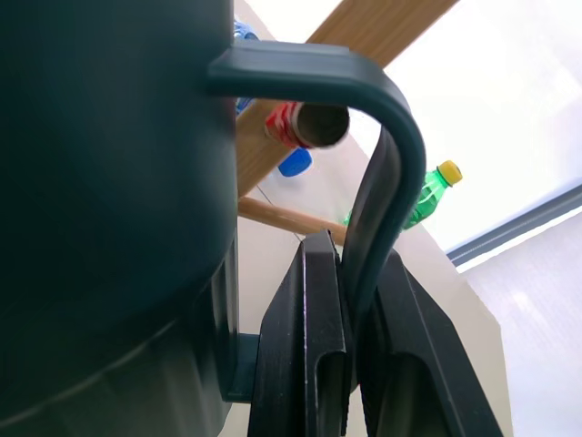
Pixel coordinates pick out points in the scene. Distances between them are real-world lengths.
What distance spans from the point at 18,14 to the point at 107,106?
1.2cm

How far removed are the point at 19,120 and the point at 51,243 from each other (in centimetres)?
1.7

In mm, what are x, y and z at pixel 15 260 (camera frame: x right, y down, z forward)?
(-38, 6, 49)

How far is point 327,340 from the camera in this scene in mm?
60

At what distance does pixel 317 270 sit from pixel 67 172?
0.047 m

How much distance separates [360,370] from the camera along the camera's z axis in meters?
0.068

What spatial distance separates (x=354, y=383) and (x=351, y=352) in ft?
0.043

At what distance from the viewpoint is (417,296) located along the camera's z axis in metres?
0.068

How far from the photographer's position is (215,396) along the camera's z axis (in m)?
0.077

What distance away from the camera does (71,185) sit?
48mm

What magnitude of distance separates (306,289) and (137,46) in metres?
0.048

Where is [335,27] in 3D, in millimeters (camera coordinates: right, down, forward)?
(16, -61, 114)

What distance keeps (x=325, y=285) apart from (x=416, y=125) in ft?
0.109

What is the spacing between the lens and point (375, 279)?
2.54 inches

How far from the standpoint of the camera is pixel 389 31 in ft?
0.355

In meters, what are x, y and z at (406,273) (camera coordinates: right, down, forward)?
(0.024, 0.011, 0.072)

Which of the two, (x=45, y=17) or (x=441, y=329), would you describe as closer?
(x=45, y=17)

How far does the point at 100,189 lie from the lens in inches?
1.97

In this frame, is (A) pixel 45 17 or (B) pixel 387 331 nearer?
(A) pixel 45 17

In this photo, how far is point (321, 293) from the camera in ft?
0.221
